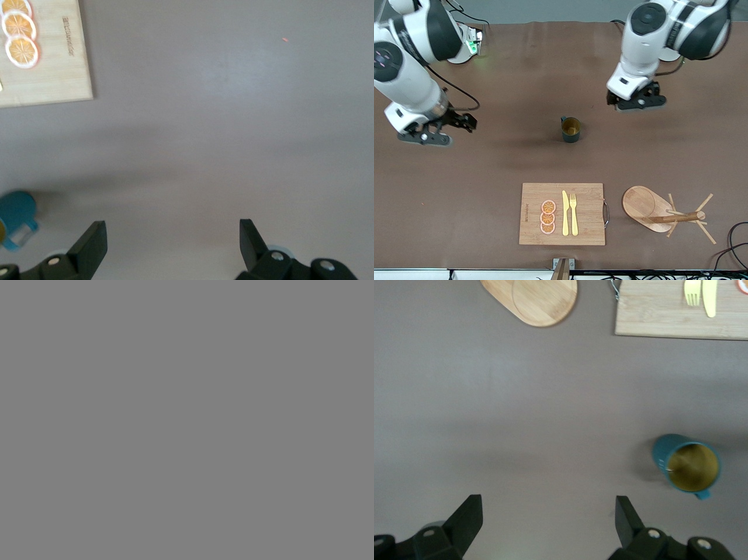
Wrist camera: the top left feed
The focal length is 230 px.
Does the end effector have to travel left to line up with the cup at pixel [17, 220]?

yep

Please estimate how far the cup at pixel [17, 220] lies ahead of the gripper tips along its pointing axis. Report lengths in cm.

27cm

